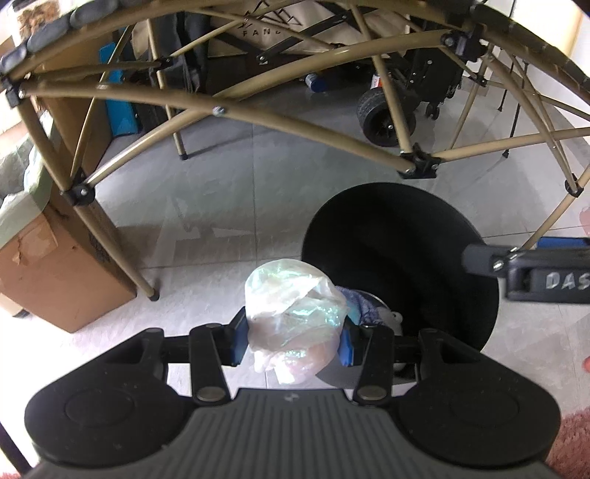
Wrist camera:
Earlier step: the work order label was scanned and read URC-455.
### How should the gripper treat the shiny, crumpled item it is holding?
Grip gently, keep it steady

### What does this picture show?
A gripper is holding a crumpled, shiny translucent item near an open black container on a tiled floor, beneath a tan folding frame.

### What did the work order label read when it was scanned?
URC-455

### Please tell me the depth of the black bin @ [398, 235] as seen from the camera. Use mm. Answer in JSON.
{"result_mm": 374}

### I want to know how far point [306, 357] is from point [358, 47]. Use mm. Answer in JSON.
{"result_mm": 217}

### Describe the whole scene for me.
A black gripper with blue inner pads holds a crumpled, iridescent, see-through item above a grey tiled floor. Just beyond it is a round black container with some items inside. Tan metal folding legs stand around it, with a brown cardboard box on the left and small black wheels in the background.

